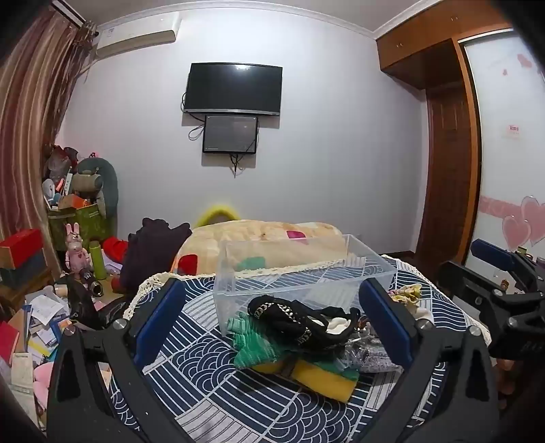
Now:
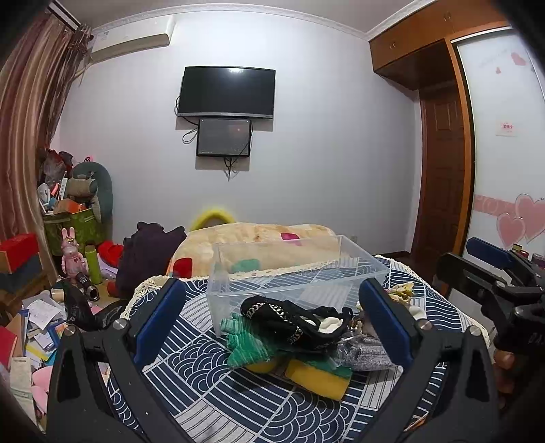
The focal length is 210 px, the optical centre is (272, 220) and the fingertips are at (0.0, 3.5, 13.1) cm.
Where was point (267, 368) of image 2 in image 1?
[273, 368]
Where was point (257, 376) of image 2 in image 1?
[263, 376]
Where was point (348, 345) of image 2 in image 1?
[356, 346]
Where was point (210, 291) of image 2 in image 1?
[217, 290]
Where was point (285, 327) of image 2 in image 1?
[293, 328]
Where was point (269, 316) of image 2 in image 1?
[278, 316]
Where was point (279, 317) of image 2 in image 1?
[288, 318]
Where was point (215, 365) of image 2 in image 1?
[220, 364]
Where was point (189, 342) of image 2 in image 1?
[194, 341]
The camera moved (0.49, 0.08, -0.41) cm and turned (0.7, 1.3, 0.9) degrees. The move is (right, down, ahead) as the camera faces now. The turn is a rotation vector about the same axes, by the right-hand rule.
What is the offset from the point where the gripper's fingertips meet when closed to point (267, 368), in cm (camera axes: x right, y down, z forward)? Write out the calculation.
Same point in image 1: (273, 368)
Lens distortion: too large to triangulate
Depth by eye ≈ 18.6 cm
Right of the camera ≈ -0.5 cm
Down from the camera ≈ 16.0 cm
Offset = (right, down, depth) − fingertips = (-0.5, 16.0, 18.6) − (0.0, 3.5, 13.1) = (-0.5, 12.5, 5.5) cm
Is that point where the fingertips would close? no
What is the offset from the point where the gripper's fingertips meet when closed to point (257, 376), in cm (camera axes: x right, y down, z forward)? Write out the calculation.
Same point in image 1: (263, 376)
Lens distortion: too large to triangulate
Depth by eye ≈ 18.9 cm
Right of the camera ≈ -1.7 cm
Down from the camera ≈ 17.6 cm
Offset = (right, down, depth) − fingertips = (-1.7, 17.6, 18.9) − (0.0, 3.5, 13.1) = (-1.7, 14.1, 5.8) cm
Is that point where the fingertips would close? no
